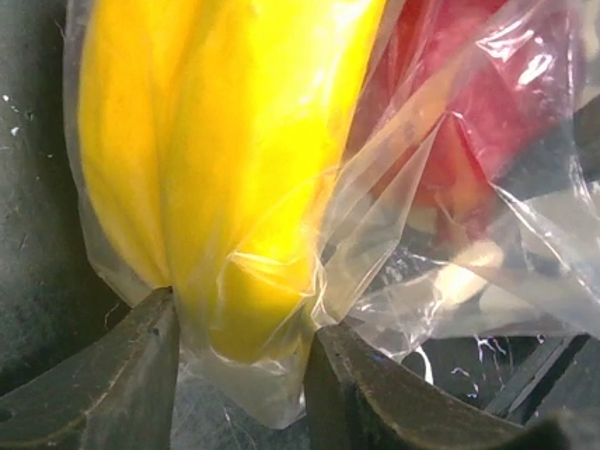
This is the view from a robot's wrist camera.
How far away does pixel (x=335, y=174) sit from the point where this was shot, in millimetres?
125 millimetres.
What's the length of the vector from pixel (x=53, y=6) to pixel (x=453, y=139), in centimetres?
11.9 centimetres.
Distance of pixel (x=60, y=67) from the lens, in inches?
6.7 inches.
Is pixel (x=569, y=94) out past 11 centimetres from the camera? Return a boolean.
True
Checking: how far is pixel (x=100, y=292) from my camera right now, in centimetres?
17.1 centimetres.
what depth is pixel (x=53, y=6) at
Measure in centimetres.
17.1 centimetres.
